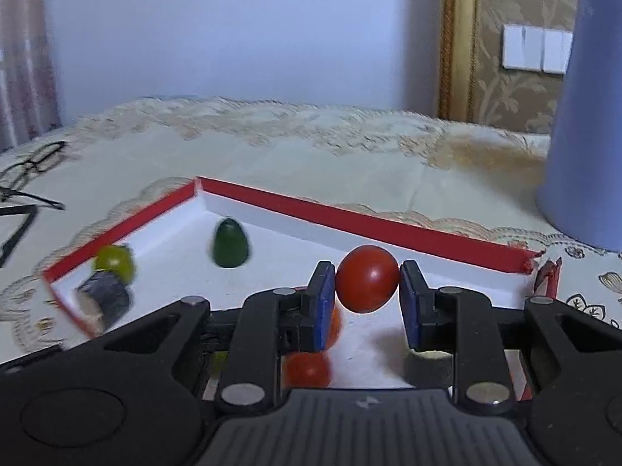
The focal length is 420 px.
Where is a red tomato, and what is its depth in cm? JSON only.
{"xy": [369, 269], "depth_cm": 12.9}
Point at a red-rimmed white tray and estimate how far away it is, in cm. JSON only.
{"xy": [292, 234], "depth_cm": 34.4}
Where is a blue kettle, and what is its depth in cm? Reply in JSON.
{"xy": [620, 171], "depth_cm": 30.0}
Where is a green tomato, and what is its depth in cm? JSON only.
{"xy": [115, 259], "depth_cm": 26.5}
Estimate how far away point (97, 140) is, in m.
0.581
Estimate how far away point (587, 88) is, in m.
0.311
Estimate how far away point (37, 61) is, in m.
1.021
